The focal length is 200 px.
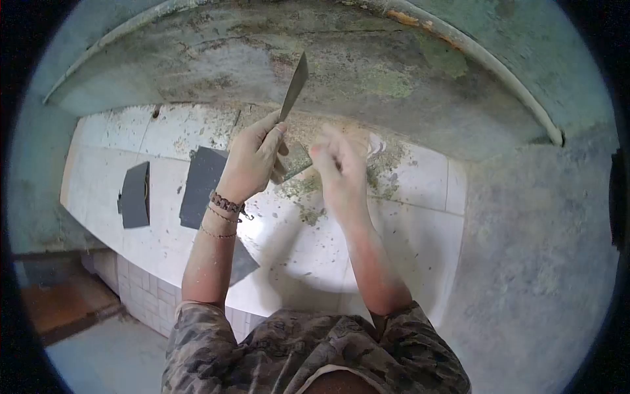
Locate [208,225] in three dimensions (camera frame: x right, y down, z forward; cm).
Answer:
(-13.3, 3.2, 22.2)

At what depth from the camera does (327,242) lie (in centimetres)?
53.5

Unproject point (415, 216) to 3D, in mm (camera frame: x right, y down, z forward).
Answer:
(294, 52, 553)

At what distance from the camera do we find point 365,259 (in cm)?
26.6

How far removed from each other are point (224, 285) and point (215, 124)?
48.5cm

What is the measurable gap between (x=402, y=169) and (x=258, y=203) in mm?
427

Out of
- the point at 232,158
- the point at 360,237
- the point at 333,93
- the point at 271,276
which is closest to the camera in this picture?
the point at 232,158

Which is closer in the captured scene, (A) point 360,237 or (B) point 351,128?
(A) point 360,237

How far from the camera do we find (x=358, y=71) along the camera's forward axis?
334mm

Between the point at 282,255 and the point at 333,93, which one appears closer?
the point at 333,93

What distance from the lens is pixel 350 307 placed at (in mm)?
498

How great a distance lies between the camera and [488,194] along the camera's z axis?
46.3 centimetres

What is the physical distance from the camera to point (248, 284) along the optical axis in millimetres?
505

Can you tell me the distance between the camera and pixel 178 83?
41.6cm

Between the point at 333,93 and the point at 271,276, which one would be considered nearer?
the point at 333,93

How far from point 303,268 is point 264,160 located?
378mm

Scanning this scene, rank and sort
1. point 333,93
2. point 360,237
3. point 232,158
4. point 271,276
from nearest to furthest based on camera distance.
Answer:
point 232,158 → point 360,237 → point 333,93 → point 271,276

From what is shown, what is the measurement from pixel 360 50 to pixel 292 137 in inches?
12.68

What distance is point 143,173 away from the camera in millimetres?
502

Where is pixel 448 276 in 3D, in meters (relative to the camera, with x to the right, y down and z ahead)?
(0.440, 0.255, 0.534)

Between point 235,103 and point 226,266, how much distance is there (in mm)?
492

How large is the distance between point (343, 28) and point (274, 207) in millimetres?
446

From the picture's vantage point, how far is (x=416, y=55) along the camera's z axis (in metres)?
0.25
